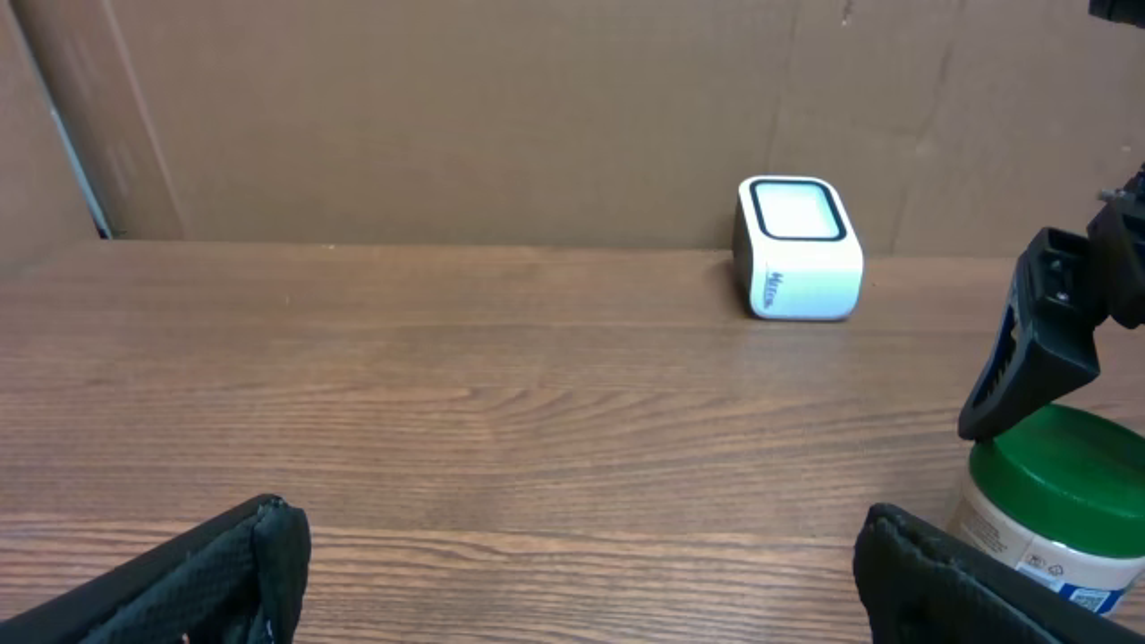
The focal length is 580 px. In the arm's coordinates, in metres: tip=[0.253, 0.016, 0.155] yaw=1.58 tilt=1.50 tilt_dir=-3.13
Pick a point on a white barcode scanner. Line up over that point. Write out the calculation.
White barcode scanner: at (797, 251)
Spot straight below the gripper: below the picture
Offset right in the picture ≈ 0.182 m
Offset up in the picture ≈ 0.373 m
Picture right, in the arm's axes = (cos(yaw), sin(yaw)) = (cos(1.58), sin(1.58)) = (-0.009, 1.000)
Picture up, in the arm's axes = (-sin(yaw), cos(yaw)) = (-1.000, -0.009)
Move = offset right * picture right + offset up * picture up = 0.182 * (-0.009, 1.000) + 0.373 * (-1.000, -0.009) = (-0.375, 0.179) m
Target = tip + move = (0.253, 0.016) + (-0.375, 0.179) = (-0.122, 0.195) m
Length of the move = sqrt((-0.375)^2 + 0.179^2) = 0.416 m
Lined up before the move (within 0.02 m)? 0.416 >= 0.02, so no
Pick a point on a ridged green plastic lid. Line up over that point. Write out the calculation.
Ridged green plastic lid: at (1060, 471)
Spot straight below the gripper: below the picture
Offset right in the picture ≈ 0.189 m
Offset up in the picture ≈ 0.097 m
Picture right, in the arm's axes = (cos(yaw), sin(yaw)) = (cos(1.58), sin(1.58)) = (-0.009, 1.000)
Picture up, in the arm's axes = (-sin(yaw), cos(yaw)) = (-1.000, -0.009)
Move = offset right * picture right + offset up * picture up = 0.189 * (-0.009, 1.000) + 0.097 * (-1.000, -0.009) = (-0.099, 0.188) m
Target = tip + move = (0.253, 0.016) + (-0.099, 0.188) = (0.154, 0.204) m
Length of the move = sqrt((-0.099)^2 + 0.188^2) = 0.212 m
Lined up before the move (within 0.02 m)? 0.212 >= 0.02, so no
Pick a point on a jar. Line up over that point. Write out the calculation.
Jar: at (1047, 512)
Spot straight below the gripper: below the picture
Offset right in the picture ≈ 0.179 m
Offset up in the picture ≈ 0.085 m
Picture right, in the arm's axes = (cos(yaw), sin(yaw)) = (cos(1.58), sin(1.58)) = (-0.009, 1.000)
Picture up, in the arm's axes = (-sin(yaw), cos(yaw)) = (-1.000, -0.009)
Move = offset right * picture right + offset up * picture up = 0.179 * (-0.009, 1.000) + 0.085 * (-1.000, -0.009) = (-0.087, 0.178) m
Target = tip + move = (0.253, 0.016) + (-0.087, 0.178) = (0.166, 0.194) m
Length of the move = sqrt((-0.087)^2 + 0.178^2) = 0.198 m
Lined up before the move (within 0.02 m)? 0.198 >= 0.02, so no
